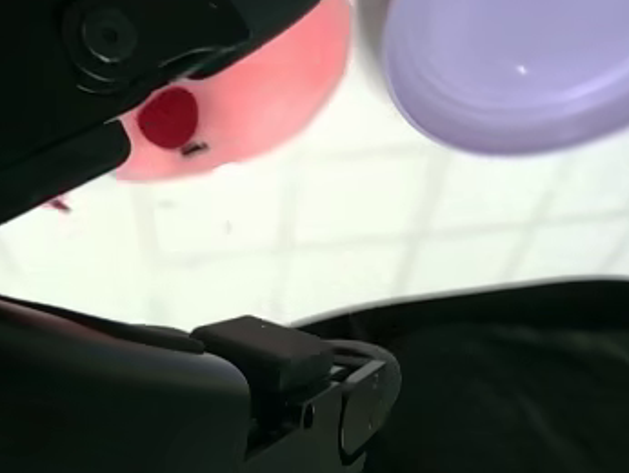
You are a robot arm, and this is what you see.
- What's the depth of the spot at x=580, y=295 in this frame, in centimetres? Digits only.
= 95.8
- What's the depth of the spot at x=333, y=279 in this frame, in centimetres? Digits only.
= 53.6
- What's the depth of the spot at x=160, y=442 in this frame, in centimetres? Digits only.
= 7.6
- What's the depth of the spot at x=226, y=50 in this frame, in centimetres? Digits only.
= 9.4
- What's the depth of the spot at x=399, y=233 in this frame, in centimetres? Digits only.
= 50.0
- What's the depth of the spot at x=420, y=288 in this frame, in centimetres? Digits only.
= 57.3
